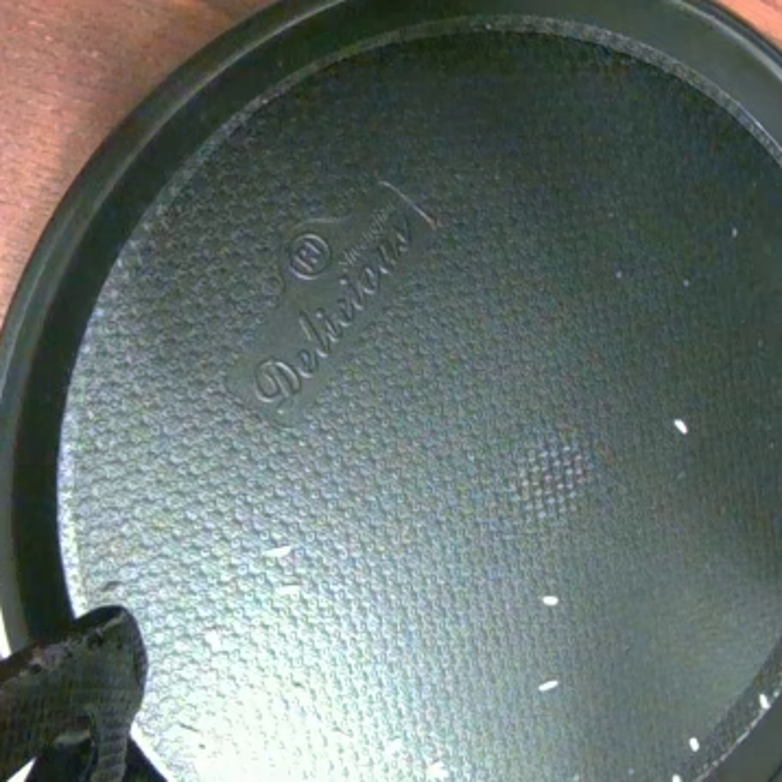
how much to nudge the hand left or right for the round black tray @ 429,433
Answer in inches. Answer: 0.7 left
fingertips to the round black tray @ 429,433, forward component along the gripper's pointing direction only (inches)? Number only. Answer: 5.7
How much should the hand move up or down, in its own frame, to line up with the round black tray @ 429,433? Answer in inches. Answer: 2.0 down
